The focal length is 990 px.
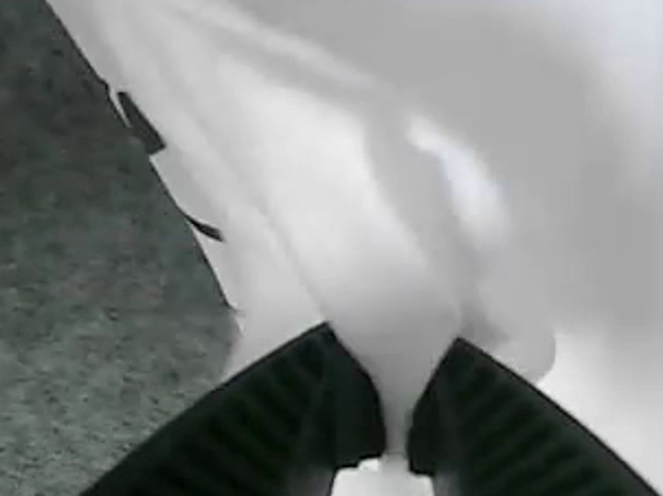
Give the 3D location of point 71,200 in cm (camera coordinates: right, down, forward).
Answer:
(-4.5, -0.8, 18.0)

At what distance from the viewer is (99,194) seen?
17.8cm

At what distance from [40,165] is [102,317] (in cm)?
3.5

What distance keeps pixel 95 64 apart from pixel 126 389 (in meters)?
0.078

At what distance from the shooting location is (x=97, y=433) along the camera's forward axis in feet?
0.722

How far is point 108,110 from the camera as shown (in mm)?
167

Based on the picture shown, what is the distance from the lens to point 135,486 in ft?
0.328

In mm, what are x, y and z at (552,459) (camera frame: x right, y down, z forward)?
(23, 22, 104)

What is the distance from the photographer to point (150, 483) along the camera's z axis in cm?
10.1

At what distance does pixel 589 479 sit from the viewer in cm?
10.0

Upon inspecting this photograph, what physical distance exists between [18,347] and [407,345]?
0.328 ft

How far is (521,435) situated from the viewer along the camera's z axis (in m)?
0.108

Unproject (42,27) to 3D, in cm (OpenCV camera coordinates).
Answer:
(-4.4, -3.4, 15.9)

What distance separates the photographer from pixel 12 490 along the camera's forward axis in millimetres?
236

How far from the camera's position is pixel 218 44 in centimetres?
13.2

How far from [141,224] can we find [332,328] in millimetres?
59

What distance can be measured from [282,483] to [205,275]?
87 millimetres

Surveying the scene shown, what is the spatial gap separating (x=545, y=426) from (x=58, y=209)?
0.346 ft
